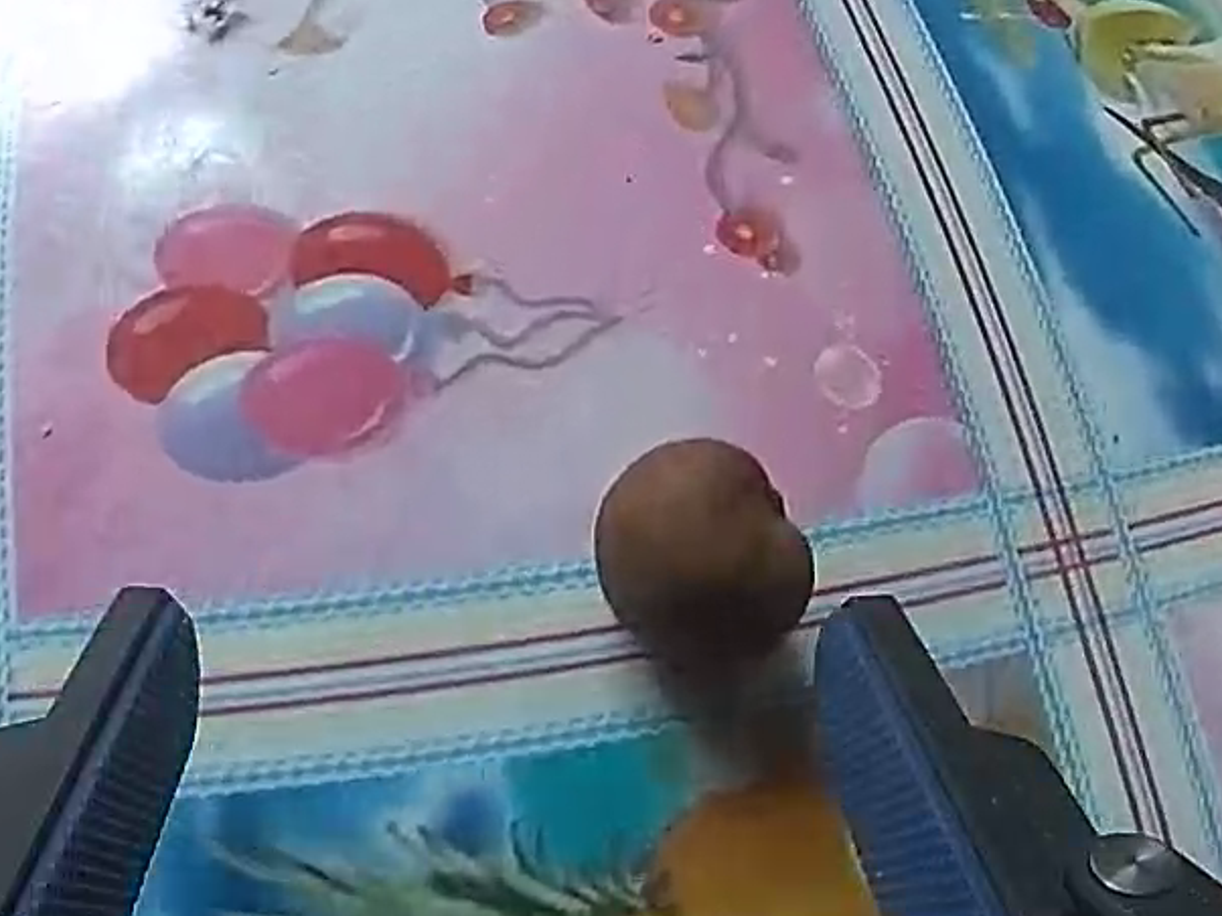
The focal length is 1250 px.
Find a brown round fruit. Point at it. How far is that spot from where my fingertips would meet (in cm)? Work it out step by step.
Where the fingertips would meet: pixel (499, 649), depth ≈ 13.1 cm
Brown round fruit: pixel (702, 558), depth ≈ 13.2 cm
Forward = object depth - fingertip depth = 13.2 - 13.1 = 0.1 cm
Right of the fingertips ≈ 2.2 cm
Down from the fingertips ≈ -1.0 cm
Straight-line distance = √(forward² + right² + down²) = √(0.1² + 2.2² + (-1.0)²) = 2.4 cm
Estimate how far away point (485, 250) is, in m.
0.172
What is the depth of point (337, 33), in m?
0.189
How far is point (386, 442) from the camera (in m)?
0.156
